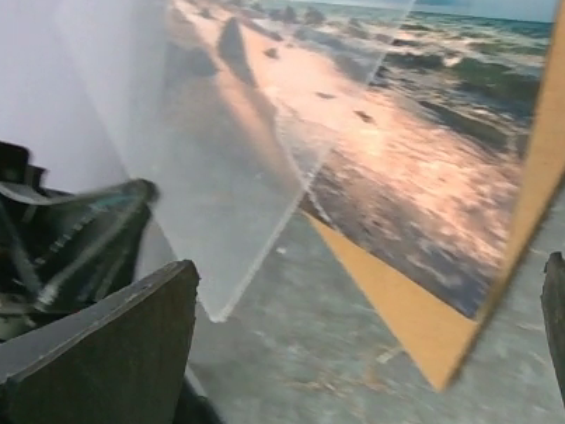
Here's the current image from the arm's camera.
The distance between the lens and pixel (175, 101) is 513 mm.
Taking depth into account, pixel (175, 101) and pixel (173, 309) are 398 mm apart.
From the viewpoint of this photo, pixel (555, 179) is 189 mm away.
From the lens, pixel (18, 239) is about 370 mm away.
The camera sees pixel (237, 268) at a depth of 425 mm.
From the camera's viewpoint, the farther of pixel (313, 285) and pixel (467, 76) is pixel (313, 285).
